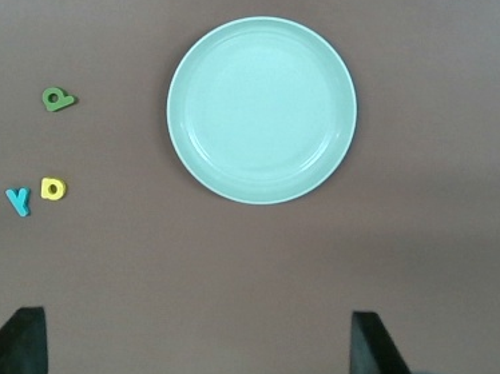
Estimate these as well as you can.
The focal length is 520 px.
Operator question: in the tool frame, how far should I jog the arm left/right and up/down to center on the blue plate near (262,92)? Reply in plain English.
In the tool frame, pointing the fingers straight at the blue plate near (262,92) calls for a shift of 4.2 centimeters to the right and 5.8 centimeters up.

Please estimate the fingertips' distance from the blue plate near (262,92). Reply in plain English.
The gap between the jaw tips and the blue plate near (262,92) is about 40.7 centimeters.

